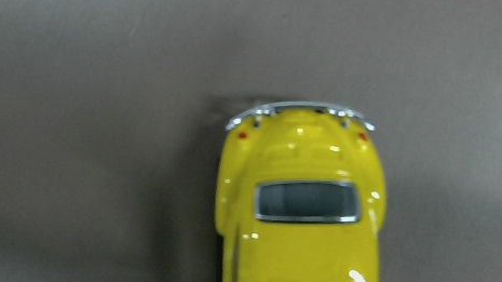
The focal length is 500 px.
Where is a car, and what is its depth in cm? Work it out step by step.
Position in the image: (300, 193)
Endpoints: (223, 251), (377, 253)
Apparent size = √((377 − 223)² + (253 − 251)²) = 154 px
Real size ≈ 3.8 cm
Distance = focal length × real size ÷ apparent size = 500 × 3.8 ÷ 154 = 12.3 cm
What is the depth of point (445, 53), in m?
0.151
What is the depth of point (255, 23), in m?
0.150
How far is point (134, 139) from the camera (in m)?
0.156
